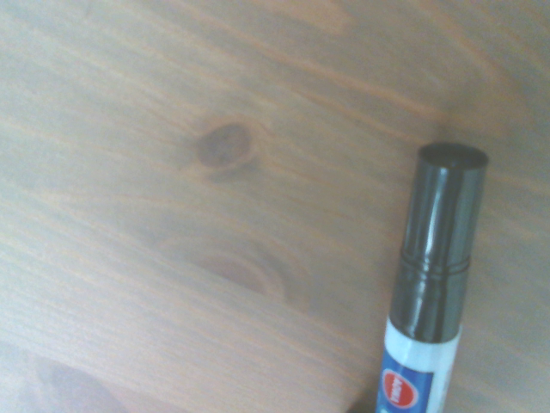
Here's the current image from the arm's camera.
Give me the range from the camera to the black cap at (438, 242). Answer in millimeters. 101 millimeters.
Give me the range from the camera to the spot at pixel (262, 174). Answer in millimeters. 107 millimeters.
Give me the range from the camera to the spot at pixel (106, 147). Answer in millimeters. 105 millimeters.
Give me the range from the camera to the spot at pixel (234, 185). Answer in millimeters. 109 millimeters.
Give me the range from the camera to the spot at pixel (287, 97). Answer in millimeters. 99 millimeters.
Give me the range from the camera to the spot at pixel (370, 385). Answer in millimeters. 136 millimeters.
